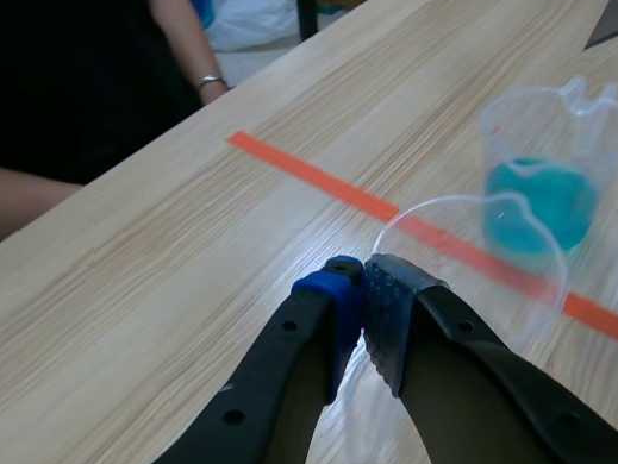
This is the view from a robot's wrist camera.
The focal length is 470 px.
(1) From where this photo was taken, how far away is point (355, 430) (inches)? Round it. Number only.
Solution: 10
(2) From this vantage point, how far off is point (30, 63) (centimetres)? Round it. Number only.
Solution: 51
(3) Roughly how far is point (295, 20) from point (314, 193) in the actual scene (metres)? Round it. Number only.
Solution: 2.00
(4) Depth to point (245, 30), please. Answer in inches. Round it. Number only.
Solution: 87
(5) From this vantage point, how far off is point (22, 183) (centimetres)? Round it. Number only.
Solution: 52
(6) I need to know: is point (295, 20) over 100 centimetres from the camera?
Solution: yes
